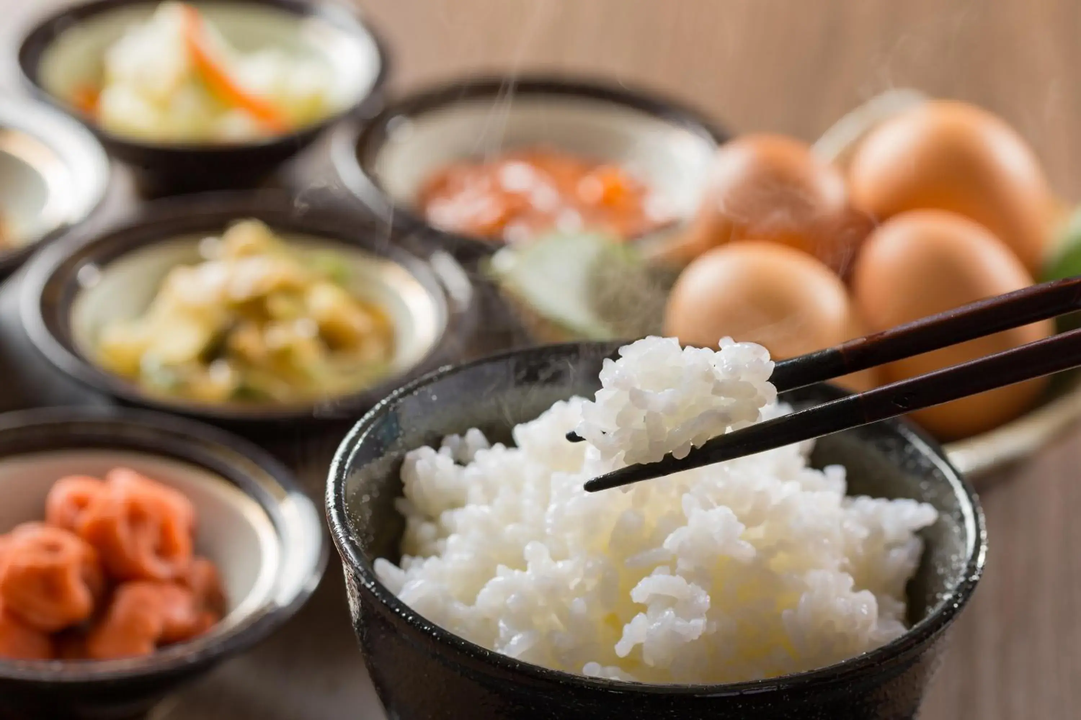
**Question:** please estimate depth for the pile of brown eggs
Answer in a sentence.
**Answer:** The camera sees the pile of brown eggs at a depth of 49.3 cm.

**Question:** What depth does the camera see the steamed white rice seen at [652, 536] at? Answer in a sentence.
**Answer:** In this image, the depth of the steamed white rice seen at [652, 536] is roughly 33.8 cm.

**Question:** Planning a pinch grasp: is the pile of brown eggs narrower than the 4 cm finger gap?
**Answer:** Nope

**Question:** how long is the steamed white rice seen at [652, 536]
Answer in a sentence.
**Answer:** The estimate for the length of the steamed white rice seen at [652, 536] is 8.7 cm.

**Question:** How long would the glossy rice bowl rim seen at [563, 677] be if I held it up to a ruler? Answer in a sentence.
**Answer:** End to end, the glossy rice bowl rim seen at [563, 677] spans about 10.3 cm.

